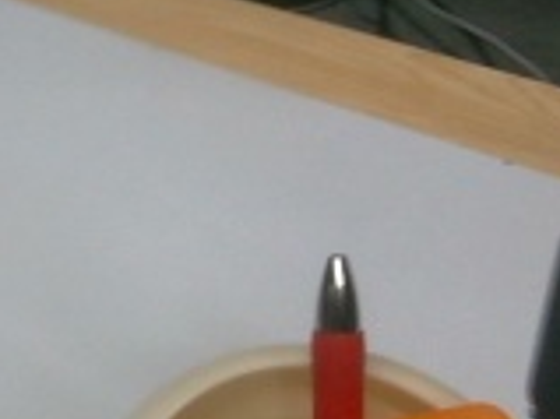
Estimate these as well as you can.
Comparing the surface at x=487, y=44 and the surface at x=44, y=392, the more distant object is the surface at x=487, y=44.
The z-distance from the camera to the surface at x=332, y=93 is 18 in.
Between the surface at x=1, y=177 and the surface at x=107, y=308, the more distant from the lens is the surface at x=1, y=177.
